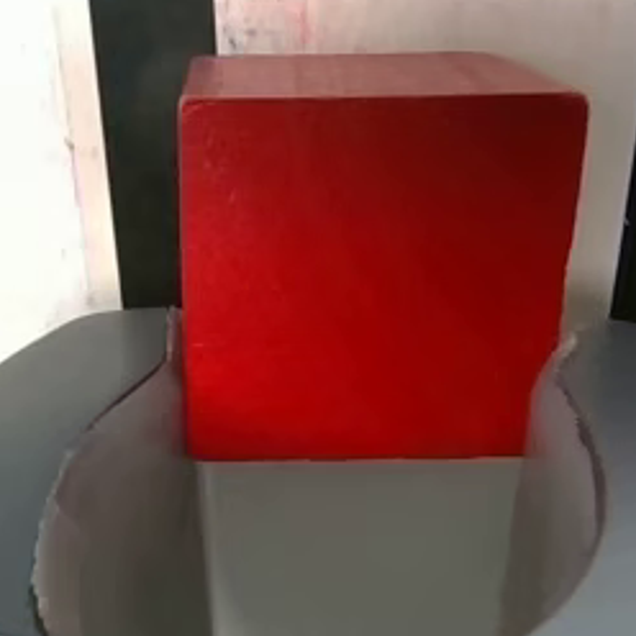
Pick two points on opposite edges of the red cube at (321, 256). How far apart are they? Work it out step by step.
True span ≈ 4.4 cm
Edges: (183, 256), (565, 256)
Span in pixels = 565 - 183 = 382 px
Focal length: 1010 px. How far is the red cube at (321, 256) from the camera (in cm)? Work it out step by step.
Distance from the camera = focal length × true span / span in pixels = 1010 × 4.4 / 382 = 11.6 cm
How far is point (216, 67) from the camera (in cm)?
13.4
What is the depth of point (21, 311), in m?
0.170
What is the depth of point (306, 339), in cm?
12.0
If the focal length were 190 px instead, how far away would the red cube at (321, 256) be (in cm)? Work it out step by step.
Distance from the camera = focal length × true span / span in pixels = 190 × 4.4 / 382 = 2.2 cm
